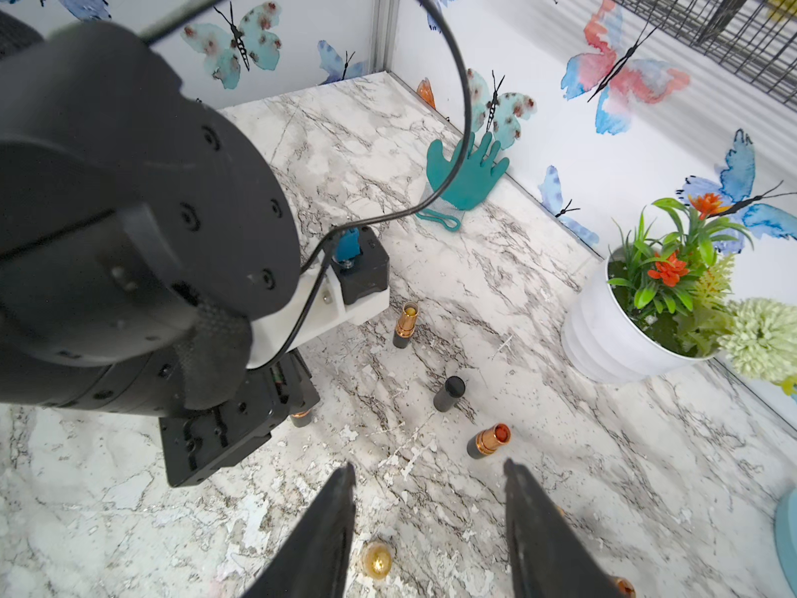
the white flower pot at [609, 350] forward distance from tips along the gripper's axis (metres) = 0.217
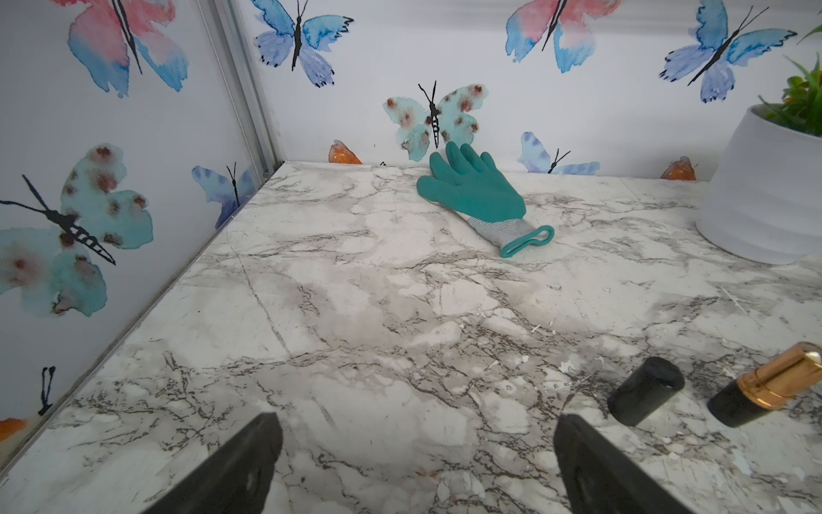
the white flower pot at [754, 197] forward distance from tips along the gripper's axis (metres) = 0.195
